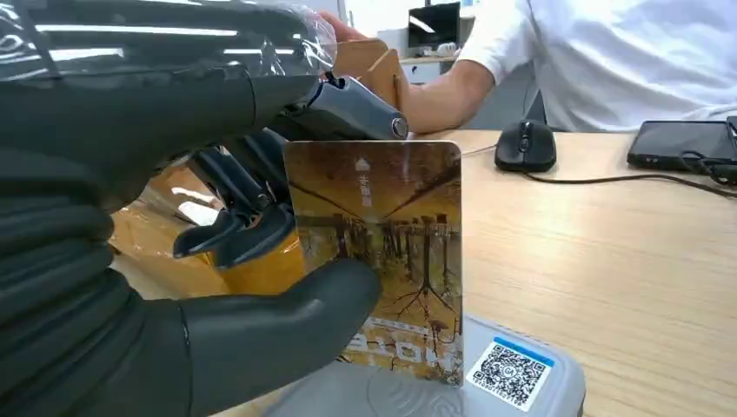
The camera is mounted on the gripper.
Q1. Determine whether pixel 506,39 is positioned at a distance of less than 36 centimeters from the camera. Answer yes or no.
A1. no

